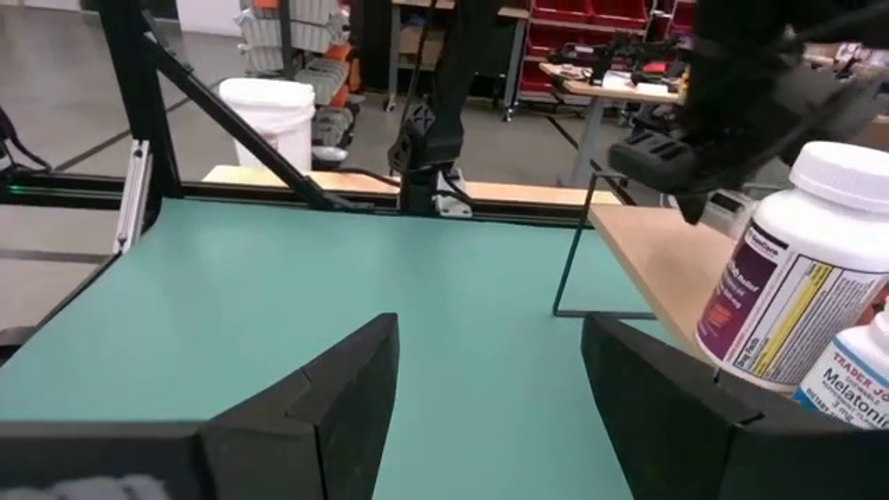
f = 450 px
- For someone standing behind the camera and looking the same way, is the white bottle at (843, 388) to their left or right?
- right
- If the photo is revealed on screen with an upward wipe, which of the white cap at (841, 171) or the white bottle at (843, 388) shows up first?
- the white bottle
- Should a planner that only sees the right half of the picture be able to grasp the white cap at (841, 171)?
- yes
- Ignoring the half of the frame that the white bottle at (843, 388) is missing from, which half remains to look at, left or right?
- right
